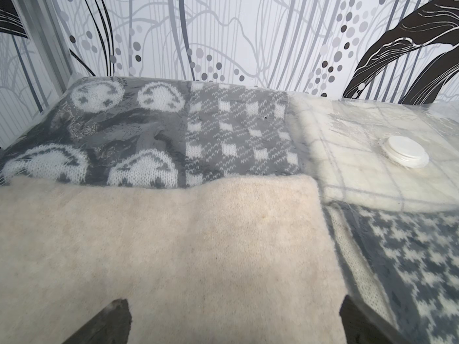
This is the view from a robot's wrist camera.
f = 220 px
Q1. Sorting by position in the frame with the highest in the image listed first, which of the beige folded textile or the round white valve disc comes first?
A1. the round white valve disc

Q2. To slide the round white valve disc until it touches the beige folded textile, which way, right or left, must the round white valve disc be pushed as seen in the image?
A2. left

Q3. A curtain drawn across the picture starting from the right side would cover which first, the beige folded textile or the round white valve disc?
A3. the round white valve disc

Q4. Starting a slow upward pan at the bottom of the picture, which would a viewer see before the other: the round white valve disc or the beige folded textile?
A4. the beige folded textile

